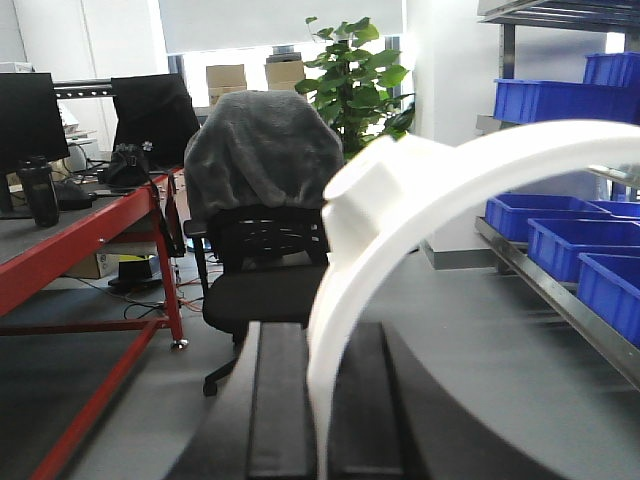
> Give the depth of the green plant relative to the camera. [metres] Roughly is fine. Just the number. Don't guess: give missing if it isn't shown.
3.0
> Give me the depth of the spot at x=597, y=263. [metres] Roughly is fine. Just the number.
1.5
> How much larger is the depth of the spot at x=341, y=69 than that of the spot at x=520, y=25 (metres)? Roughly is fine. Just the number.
0.7
